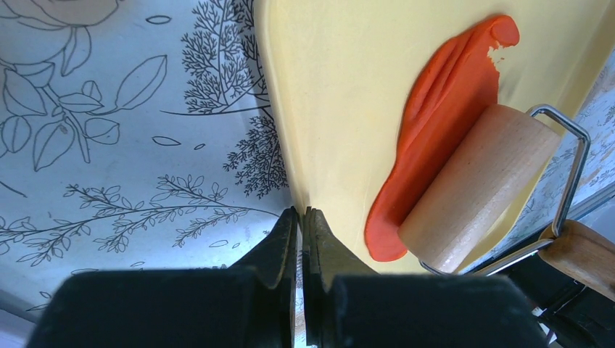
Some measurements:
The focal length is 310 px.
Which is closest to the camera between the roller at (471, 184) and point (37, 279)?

point (37, 279)

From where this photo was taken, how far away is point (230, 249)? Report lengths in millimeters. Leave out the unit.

151

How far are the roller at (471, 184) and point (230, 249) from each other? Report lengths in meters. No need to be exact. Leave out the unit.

0.13

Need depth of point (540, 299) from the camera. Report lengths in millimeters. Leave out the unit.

406

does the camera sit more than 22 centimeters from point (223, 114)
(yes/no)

No

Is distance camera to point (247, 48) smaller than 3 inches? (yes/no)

No

